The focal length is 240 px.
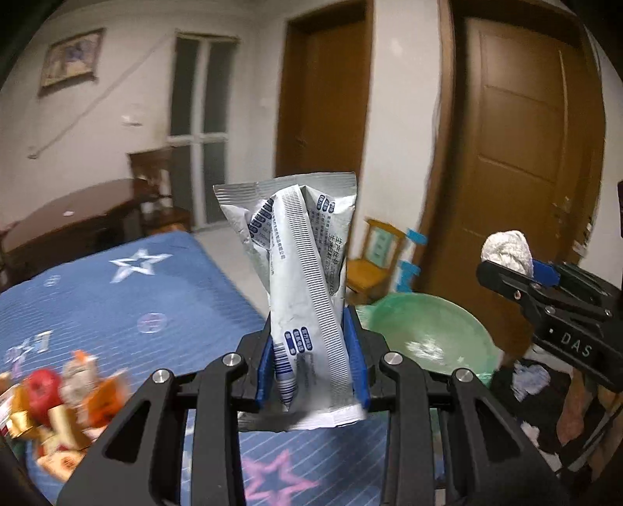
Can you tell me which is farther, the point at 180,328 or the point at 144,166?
the point at 144,166

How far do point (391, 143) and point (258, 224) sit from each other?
1329 mm

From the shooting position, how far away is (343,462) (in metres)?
0.162

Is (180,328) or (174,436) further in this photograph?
(180,328)

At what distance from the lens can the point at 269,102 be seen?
5.875ft

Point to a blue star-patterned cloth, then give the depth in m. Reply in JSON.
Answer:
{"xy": [129, 296], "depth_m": 0.329}

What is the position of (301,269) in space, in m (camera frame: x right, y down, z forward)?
(-0.005, 0.005, 0.103)

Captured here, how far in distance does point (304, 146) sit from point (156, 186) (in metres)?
1.360

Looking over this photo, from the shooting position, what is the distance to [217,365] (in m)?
0.071

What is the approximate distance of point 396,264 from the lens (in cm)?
138.4

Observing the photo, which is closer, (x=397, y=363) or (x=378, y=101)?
(x=397, y=363)

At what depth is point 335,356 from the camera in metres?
0.092

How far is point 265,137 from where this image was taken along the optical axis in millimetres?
1954

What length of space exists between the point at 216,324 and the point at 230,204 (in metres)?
0.243

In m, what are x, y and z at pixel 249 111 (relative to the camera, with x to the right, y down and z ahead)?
(-0.653, -1.475, 2.028)

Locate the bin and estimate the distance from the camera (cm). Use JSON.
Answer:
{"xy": [428, 335], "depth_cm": 44.4}

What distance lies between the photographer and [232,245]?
2.156m

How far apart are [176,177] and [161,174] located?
0.227 m

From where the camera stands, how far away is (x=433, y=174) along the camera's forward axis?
108.0 centimetres

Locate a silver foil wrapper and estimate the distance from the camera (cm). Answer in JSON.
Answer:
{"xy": [304, 280], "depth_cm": 10.2}
